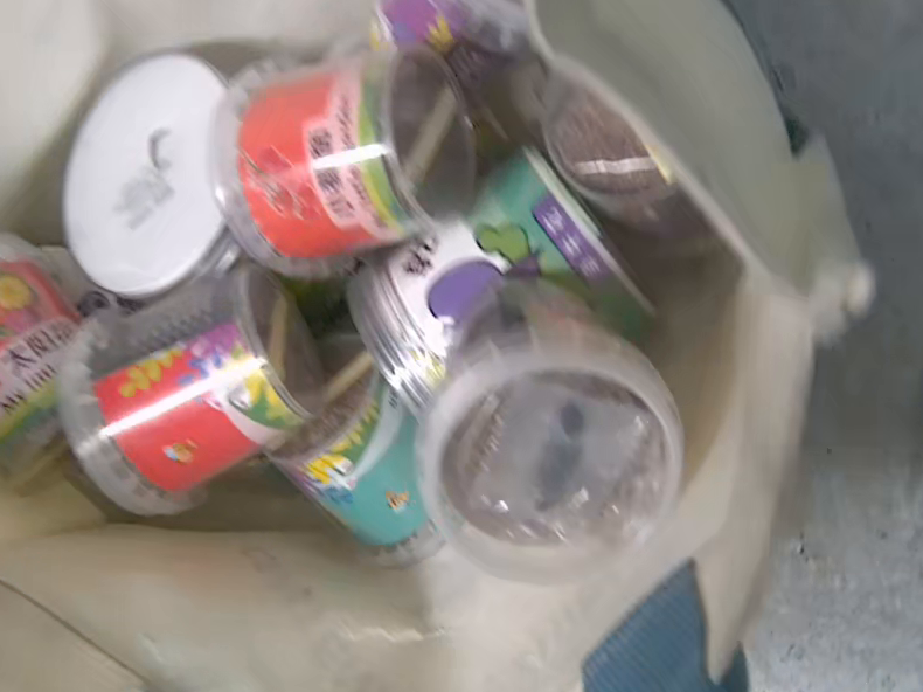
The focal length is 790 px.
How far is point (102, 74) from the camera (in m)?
0.284
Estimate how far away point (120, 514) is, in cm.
27.2
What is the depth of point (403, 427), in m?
0.267
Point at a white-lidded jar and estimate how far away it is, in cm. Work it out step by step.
Pixel: (144, 173)
Opposite edges: (142, 298), (146, 58)
Apparent size = sqrt((146 - 142)^2 + (298 - 58)^2) = 240 px
Real size ≈ 8.1 cm
Depth = focal length * real size / apparent size = 790 * 8.1 / 240 = 26.7 cm
